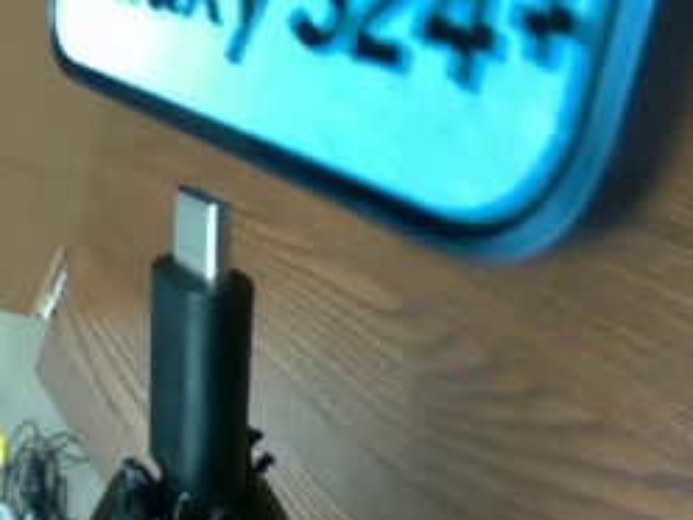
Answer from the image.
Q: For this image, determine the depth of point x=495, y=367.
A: 46.4 centimetres.
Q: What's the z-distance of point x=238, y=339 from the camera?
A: 8.7 centimetres.
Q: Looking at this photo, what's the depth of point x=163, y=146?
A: 77.0 centimetres.
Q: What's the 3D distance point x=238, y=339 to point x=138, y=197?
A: 72.6 centimetres.
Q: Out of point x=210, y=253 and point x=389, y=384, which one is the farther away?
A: Point x=389, y=384.
